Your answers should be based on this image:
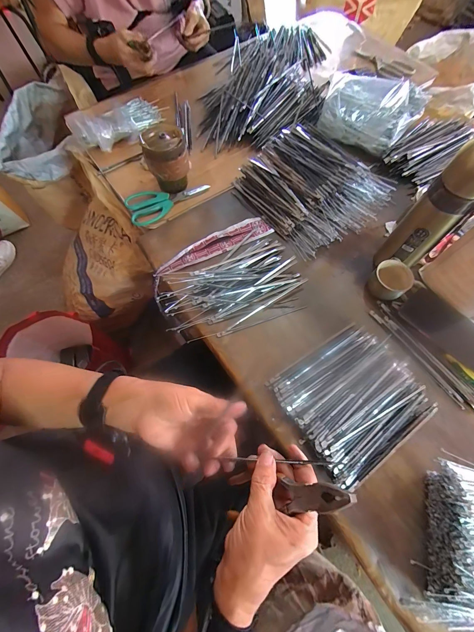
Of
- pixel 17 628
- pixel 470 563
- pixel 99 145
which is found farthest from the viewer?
pixel 99 145

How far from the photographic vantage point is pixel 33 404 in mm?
308

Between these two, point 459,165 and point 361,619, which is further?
point 361,619

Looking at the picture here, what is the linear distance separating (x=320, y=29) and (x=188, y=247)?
1047 mm

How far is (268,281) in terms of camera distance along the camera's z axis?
1.598 feet

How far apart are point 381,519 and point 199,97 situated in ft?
3.415

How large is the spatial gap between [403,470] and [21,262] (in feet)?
5.059

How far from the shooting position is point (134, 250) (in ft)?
2.227

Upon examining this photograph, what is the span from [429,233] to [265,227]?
28.6 cm

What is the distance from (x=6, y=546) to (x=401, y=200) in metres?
0.780

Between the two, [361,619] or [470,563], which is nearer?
[470,563]

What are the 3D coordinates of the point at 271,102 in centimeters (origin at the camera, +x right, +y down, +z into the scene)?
(8.6, -53.5, 66.2)

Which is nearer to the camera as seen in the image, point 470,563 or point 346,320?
point 470,563

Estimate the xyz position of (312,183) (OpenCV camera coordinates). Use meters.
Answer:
(0.153, -0.270, 0.535)

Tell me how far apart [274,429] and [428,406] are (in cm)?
24.2

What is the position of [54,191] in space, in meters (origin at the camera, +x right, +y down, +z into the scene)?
(-0.602, -0.410, 0.868)

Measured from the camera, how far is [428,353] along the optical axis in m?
0.441

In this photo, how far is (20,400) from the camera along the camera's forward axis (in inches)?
11.95

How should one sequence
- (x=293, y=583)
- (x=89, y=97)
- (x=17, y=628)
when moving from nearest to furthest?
1. (x=17, y=628)
2. (x=293, y=583)
3. (x=89, y=97)

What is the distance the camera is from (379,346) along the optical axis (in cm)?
43.7

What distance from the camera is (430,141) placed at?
59.0 centimetres

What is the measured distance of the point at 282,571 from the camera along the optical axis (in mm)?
231

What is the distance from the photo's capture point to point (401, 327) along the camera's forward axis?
1.517 ft
